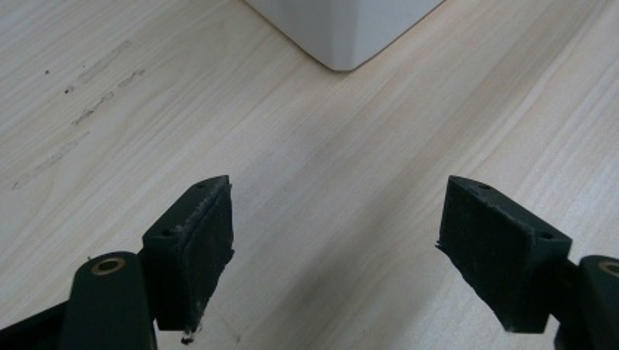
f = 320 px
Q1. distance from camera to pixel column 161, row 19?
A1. around 20.7 cm

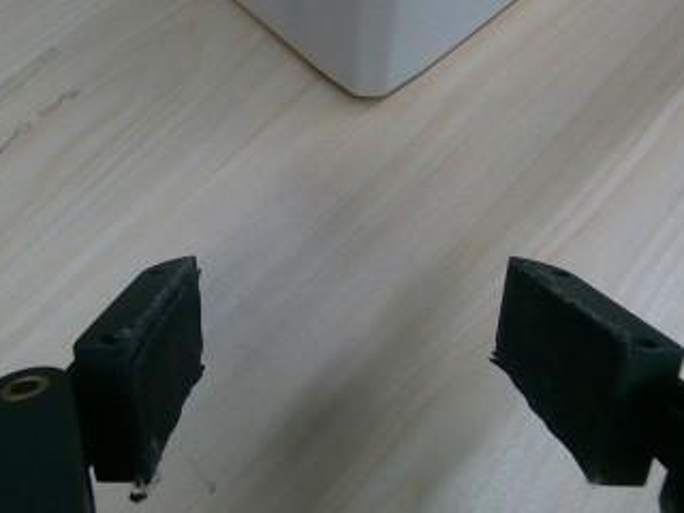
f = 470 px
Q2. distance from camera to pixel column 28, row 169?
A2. around 17.2 cm

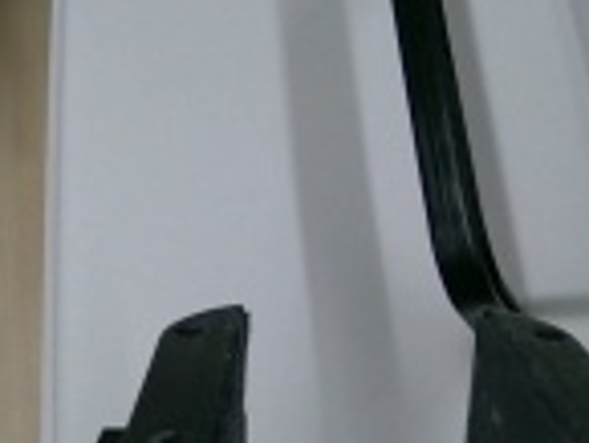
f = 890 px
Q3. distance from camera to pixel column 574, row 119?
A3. around 18.4 cm

